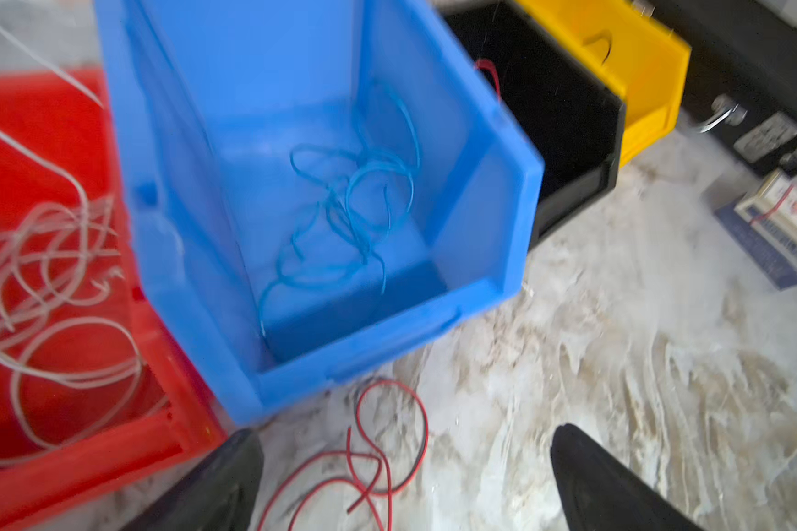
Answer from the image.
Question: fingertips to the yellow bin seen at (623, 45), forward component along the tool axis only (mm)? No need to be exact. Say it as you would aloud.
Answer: Two hundred ninety-seven millimetres.

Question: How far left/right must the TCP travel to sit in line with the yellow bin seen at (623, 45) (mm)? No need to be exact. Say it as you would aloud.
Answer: Right by two hundred twelve millimetres.

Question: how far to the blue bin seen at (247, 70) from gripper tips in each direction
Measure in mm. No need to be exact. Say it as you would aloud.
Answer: Left by one hundred ten millimetres; up by one hundred six millimetres; forward by one hundred eighty-six millimetres.

